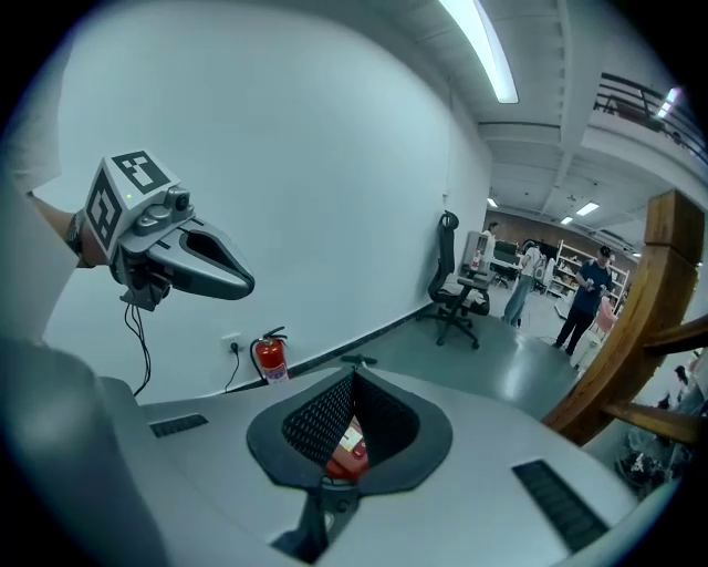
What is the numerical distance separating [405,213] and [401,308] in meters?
0.846

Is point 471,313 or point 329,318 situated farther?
point 471,313

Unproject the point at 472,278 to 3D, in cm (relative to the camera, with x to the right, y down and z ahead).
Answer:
(126.7, -6.5, 158.9)

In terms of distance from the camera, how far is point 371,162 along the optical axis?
797mm

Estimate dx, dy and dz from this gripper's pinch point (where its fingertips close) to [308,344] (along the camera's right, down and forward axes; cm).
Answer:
(-28.5, 32.2, 88.0)

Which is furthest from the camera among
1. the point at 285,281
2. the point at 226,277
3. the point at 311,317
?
the point at 311,317

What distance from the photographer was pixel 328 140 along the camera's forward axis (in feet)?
2.042

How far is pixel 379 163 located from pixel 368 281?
739 millimetres

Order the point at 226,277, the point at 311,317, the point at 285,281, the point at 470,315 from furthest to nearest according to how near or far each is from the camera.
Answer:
the point at 470,315 → the point at 311,317 → the point at 285,281 → the point at 226,277

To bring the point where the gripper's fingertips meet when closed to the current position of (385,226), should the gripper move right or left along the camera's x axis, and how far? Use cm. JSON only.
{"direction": "right", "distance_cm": 20.3}

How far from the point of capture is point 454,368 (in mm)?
1146

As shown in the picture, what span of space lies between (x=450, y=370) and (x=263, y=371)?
4.250 ft

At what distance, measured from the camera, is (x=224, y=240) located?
0.159 meters

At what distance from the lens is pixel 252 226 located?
1.933 ft

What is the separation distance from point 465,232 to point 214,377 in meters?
2.859

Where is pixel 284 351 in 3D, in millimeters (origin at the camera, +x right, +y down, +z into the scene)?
(-407, 388, 891)

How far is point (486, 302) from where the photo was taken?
1257 mm

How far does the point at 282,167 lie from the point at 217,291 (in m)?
0.670

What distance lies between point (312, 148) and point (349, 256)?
57.1cm

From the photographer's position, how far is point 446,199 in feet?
4.607

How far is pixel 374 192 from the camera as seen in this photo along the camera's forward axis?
88.8 cm

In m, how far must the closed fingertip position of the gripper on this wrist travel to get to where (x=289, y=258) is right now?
0.715

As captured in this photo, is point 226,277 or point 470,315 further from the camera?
point 470,315

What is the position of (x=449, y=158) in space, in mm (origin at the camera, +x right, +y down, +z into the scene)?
(888, -1182, 1233)

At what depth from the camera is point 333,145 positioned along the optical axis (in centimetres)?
64.8

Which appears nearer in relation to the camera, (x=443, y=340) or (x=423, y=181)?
(x=423, y=181)

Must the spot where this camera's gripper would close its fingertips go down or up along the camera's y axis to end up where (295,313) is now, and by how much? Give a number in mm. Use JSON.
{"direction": "down", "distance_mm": 103}
